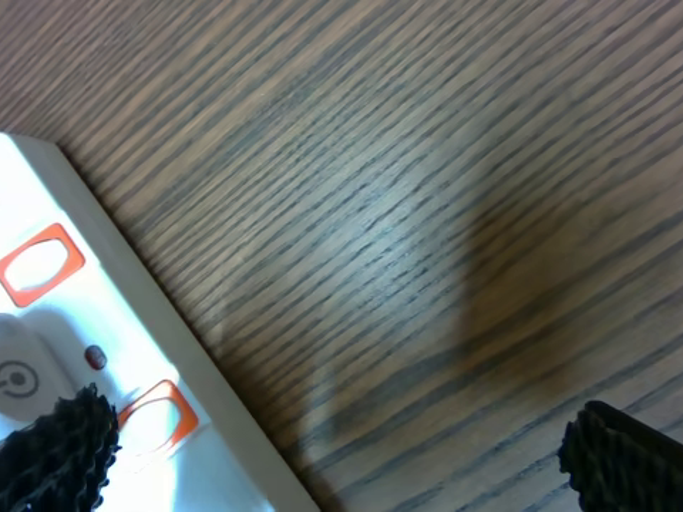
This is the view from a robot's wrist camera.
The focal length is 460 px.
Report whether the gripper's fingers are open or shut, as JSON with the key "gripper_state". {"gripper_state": "open"}
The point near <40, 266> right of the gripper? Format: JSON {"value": false}
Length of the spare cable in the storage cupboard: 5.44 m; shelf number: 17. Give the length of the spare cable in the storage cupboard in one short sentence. The spare cable is 5.44 m long.
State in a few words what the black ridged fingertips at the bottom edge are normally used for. Gripping and holding objects
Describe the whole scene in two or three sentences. A brown wood-grain surface with dark, streaky lines fills most of the view, with a bright reflection near the middle. At the lower left is a white object with two orange-rimmed shapes, a small dark red oval and a rounded white part marked with a circular symbol. Two black, ridged gripper fingertips reach in from the bottom left and bottom right.
